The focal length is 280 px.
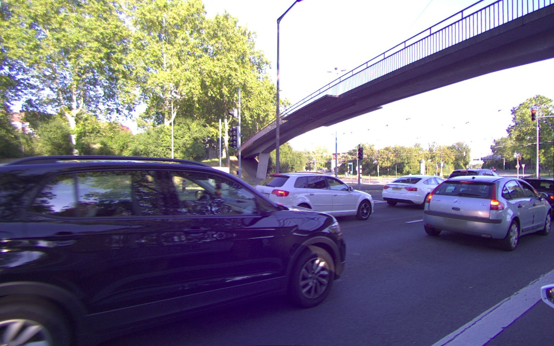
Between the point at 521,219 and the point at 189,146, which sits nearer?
the point at 521,219

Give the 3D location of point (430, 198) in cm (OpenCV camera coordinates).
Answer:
(352, 53, 661)

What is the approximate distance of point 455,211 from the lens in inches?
241

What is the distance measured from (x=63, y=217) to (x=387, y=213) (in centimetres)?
1000

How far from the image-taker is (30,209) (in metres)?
1.90

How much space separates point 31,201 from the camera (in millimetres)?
1903

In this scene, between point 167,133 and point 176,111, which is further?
point 176,111

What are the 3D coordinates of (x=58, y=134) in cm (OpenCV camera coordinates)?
(-2655, -470, 3417)

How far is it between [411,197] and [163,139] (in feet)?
108

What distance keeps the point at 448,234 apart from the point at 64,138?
4051 centimetres

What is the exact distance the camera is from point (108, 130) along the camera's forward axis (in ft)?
124

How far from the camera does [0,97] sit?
32085mm

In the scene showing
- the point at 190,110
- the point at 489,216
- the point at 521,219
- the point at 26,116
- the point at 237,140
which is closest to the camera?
the point at 489,216

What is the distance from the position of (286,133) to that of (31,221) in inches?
1223

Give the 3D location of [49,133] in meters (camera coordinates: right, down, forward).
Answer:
(-26.78, -4.65, 33.17)

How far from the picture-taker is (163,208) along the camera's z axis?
2355mm

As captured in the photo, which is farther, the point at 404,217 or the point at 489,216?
the point at 404,217

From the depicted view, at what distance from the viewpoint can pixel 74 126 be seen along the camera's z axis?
32391mm

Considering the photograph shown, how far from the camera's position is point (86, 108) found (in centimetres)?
3513

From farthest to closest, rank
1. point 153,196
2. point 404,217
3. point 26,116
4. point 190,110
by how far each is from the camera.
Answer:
point 190,110 > point 26,116 > point 404,217 > point 153,196

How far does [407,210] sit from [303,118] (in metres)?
17.7

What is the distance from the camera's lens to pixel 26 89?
33327mm

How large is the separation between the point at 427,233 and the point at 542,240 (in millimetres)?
2589
